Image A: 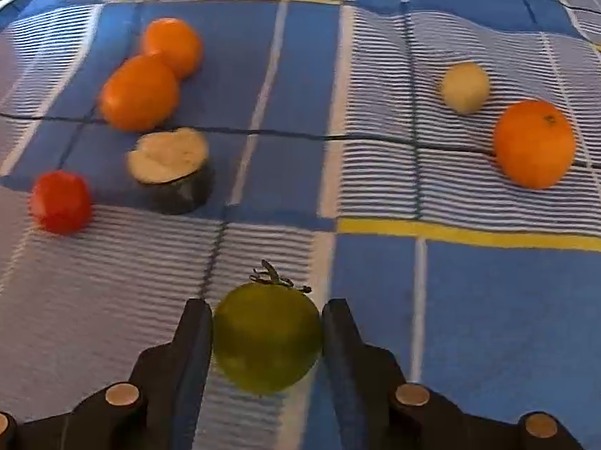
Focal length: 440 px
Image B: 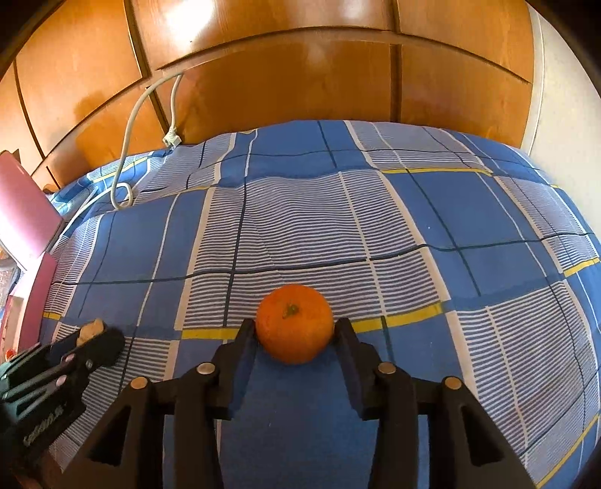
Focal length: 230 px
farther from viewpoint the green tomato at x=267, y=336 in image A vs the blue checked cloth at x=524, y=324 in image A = the blue checked cloth
